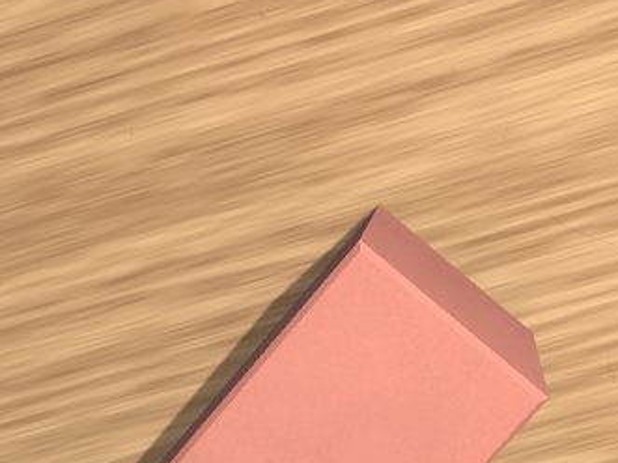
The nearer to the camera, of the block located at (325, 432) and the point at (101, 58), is the block located at (325, 432).
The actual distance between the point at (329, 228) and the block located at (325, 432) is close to fifty-eight millimetres.
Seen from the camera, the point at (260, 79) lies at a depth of two hundred thirty millimetres.
